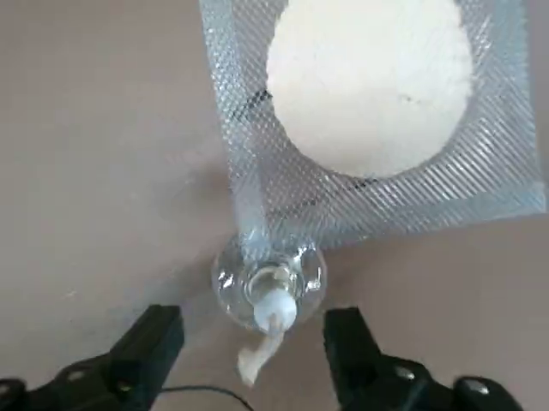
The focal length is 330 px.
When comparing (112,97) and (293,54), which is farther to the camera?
(112,97)

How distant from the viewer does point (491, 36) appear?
0.13 m

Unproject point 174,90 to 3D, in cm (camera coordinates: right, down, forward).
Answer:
(-7.7, -8.9, 24.7)

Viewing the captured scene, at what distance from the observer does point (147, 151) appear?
0.828 feet

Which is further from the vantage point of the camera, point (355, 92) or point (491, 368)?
point (491, 368)

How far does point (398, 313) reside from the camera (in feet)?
0.93

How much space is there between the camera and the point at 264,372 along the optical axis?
0.929ft

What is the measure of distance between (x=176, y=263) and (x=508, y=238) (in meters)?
0.28

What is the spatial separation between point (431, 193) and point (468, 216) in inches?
0.72

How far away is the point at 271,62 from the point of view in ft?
0.42

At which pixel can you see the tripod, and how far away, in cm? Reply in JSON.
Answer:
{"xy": [369, 111], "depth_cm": 13.1}

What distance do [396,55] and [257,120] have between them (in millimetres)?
60

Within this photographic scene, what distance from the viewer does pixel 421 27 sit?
12.8 centimetres

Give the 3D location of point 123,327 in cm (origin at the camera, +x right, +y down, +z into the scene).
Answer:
(-12.6, 9.8, 27.1)

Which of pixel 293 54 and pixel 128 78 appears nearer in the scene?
pixel 293 54

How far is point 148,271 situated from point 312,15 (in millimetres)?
220

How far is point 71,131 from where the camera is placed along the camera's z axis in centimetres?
24.7

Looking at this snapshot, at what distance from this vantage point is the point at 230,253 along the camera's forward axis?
0.27 metres
